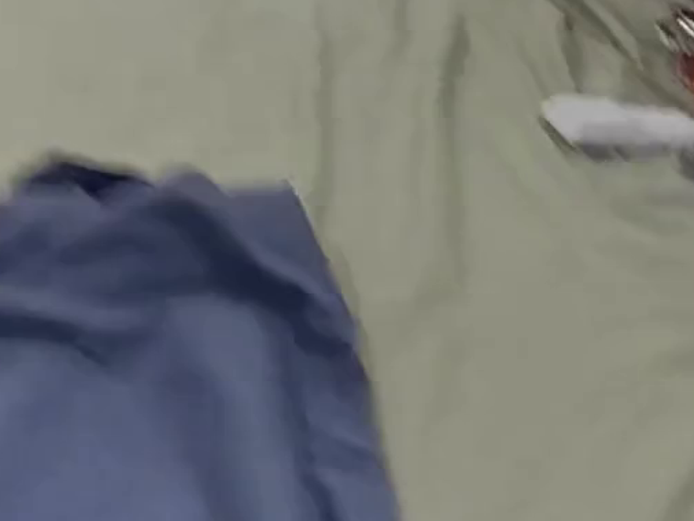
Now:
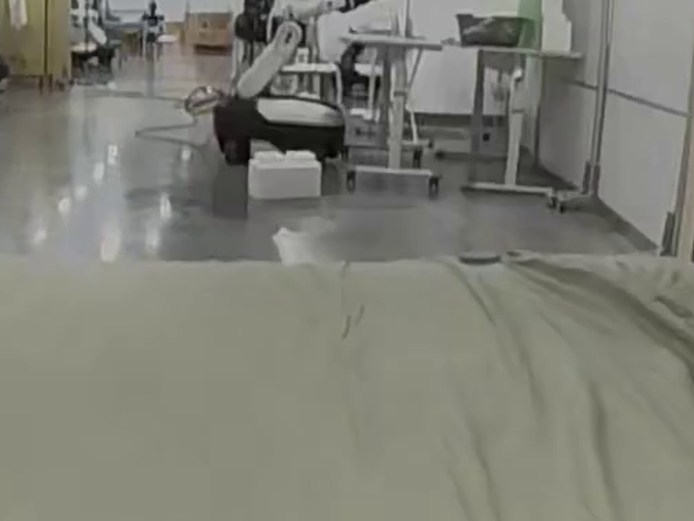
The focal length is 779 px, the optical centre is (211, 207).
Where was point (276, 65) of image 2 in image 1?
out of view
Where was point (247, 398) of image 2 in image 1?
[113, 7]
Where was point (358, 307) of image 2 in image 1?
out of view
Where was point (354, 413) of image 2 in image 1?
[213, 22]
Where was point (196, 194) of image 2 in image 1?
out of view
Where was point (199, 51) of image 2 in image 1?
out of view
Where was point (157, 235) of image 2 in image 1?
out of view
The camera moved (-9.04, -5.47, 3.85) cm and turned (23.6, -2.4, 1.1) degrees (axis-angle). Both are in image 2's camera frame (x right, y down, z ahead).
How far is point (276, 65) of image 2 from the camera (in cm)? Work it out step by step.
Same point in image 1: out of view, so can't triangulate
Estimated depth ~ 416.6 cm
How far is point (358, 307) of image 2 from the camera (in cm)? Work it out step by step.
Same point in image 1: out of view, so can't triangulate
Estimated depth ~ 87.9 cm
